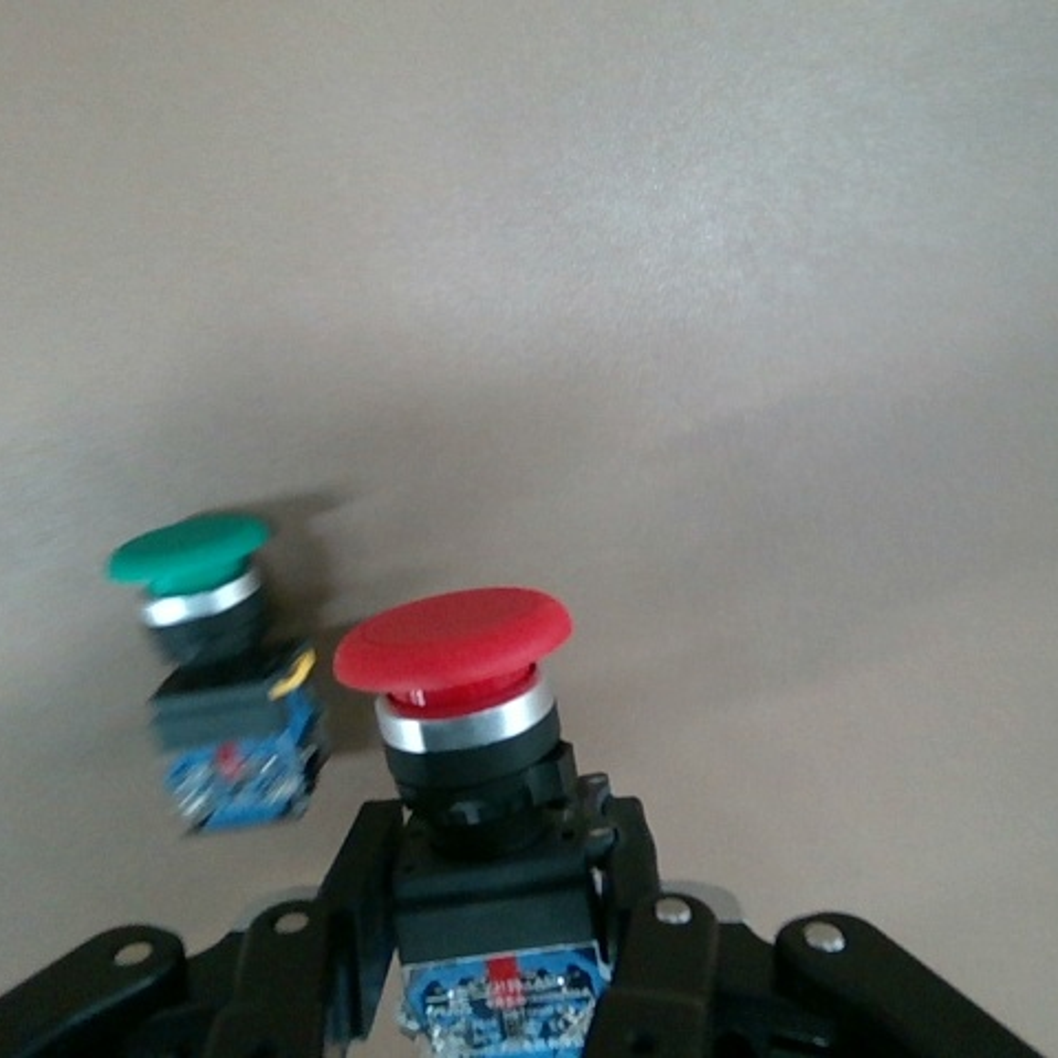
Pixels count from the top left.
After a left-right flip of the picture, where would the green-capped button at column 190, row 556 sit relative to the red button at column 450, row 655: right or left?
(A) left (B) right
(B)
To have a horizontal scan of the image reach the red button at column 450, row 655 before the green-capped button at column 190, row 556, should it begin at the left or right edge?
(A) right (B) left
(A)
